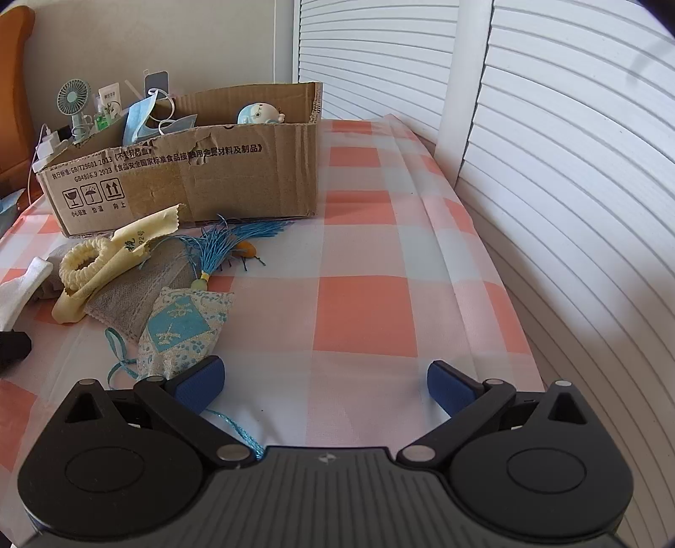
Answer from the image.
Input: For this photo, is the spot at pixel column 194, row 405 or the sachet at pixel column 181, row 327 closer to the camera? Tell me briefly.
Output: The spot at pixel column 194, row 405, by the look of it.
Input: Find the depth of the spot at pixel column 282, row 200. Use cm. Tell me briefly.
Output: 22.1 cm or so.
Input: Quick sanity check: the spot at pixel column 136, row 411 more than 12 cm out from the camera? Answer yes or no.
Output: No
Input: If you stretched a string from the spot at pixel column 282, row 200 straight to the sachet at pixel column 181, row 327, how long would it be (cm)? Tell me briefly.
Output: They're about 12.2 cm apart.
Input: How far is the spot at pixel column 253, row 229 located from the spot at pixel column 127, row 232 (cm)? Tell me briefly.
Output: About 9.8 cm, straight-line.
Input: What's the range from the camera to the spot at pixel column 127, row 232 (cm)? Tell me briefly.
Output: I'd say 19.5 cm.
